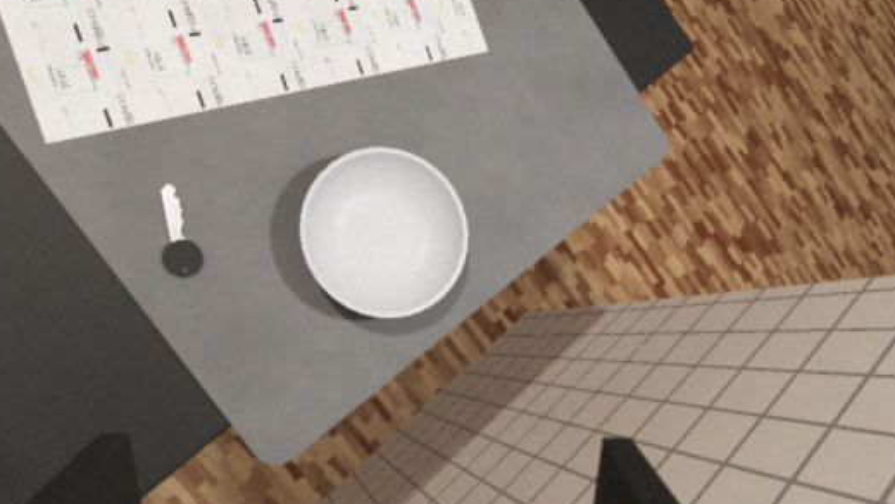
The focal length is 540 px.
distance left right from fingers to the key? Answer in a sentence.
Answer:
Taken left-right from the claw, the key is located 132 mm left.
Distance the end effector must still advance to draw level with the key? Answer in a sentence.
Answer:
Projected onto the approach axis, the distance from the fingertips to the key comes to 216 mm.
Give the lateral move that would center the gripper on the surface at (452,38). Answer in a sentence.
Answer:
The sideways correction needed to align the end effector with the surface at (452,38) is 37 mm right.
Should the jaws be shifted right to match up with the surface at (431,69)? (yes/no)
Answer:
yes
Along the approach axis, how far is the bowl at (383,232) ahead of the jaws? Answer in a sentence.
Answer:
The gripper's remaining advance to be level with the bowl is 255 mm.
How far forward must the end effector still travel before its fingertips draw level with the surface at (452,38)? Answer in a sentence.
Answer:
The along-axis distance from the fingertips to the surface at (452,38) works out to 335 mm.
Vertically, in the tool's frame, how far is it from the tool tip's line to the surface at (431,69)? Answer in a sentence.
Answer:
According to the wrist camera, the surface at (431,69) sits relative to the claw's center line at 96 mm up.
